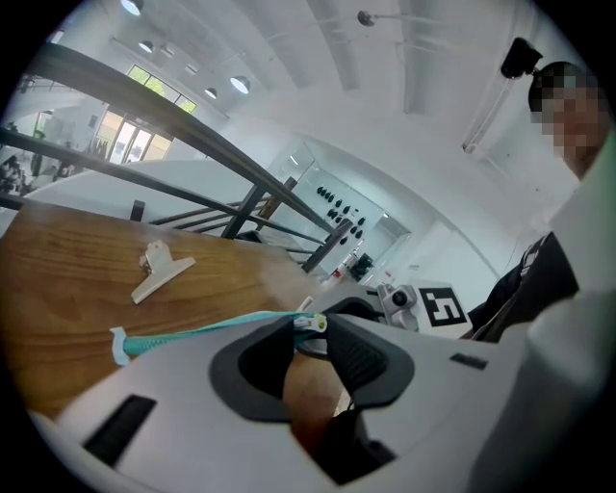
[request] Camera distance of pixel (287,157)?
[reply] 11.0 ft
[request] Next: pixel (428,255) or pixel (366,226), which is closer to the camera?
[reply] pixel (428,255)
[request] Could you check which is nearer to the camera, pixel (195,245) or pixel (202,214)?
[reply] pixel (195,245)
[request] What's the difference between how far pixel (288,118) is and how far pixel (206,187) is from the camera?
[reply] 4.1 ft
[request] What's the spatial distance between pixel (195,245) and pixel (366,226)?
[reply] 12.9 ft
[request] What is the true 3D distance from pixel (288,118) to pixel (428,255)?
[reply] 13.8 ft
